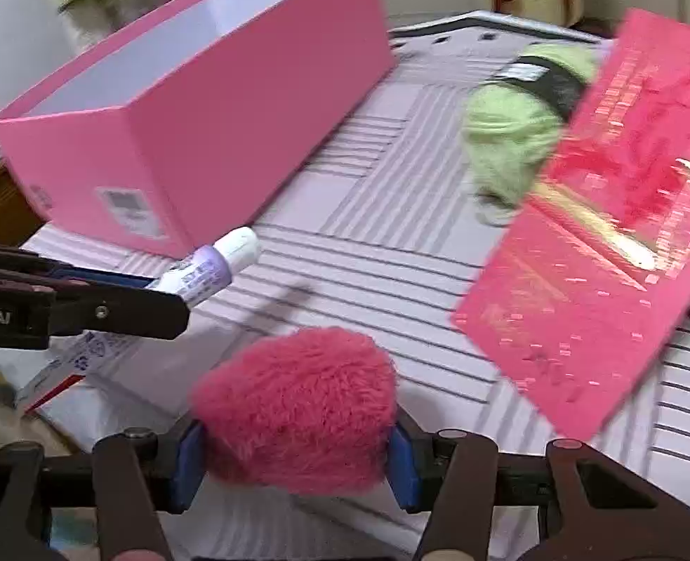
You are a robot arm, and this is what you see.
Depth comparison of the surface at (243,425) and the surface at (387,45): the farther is the surface at (387,45).
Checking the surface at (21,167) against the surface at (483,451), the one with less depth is the surface at (483,451).
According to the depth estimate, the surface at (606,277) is 0.190 m from the camera.
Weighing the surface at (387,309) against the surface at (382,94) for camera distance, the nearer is the surface at (387,309).
